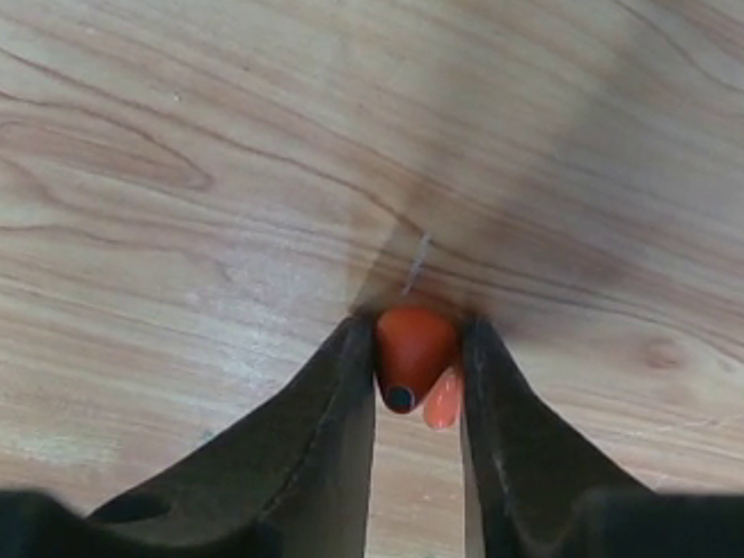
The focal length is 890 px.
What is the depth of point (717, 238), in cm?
13.5
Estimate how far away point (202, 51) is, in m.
0.112
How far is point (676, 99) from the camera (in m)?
0.117
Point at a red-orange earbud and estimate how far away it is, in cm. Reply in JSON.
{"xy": [415, 335], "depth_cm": 14.0}
